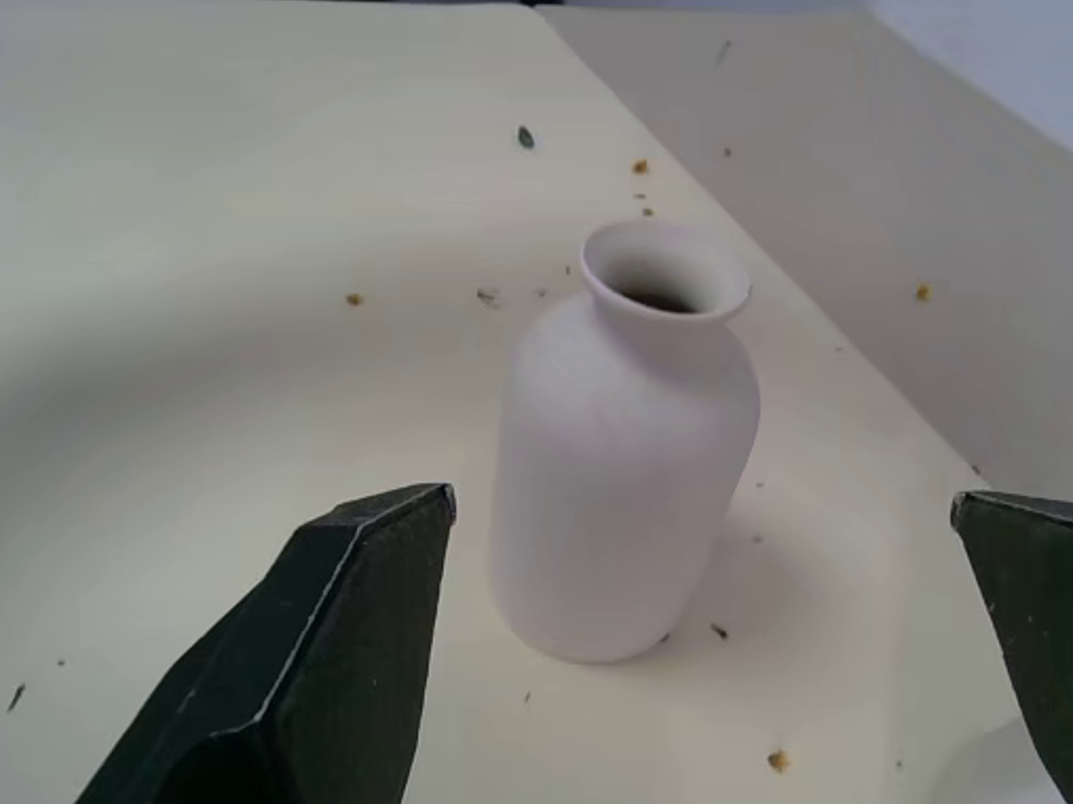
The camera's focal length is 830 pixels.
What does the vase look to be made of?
matte ceramic, by its look
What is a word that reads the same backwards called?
A word that reads the same backwards is called a palindrome.
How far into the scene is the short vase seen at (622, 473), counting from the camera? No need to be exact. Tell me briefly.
Around 23 cm.
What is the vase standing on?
The vase is standing on a pale, cream-coloured surface.
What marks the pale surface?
scattered small dark and yellowish-brown specks
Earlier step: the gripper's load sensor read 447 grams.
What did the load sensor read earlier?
The load sensor read 447 grams.
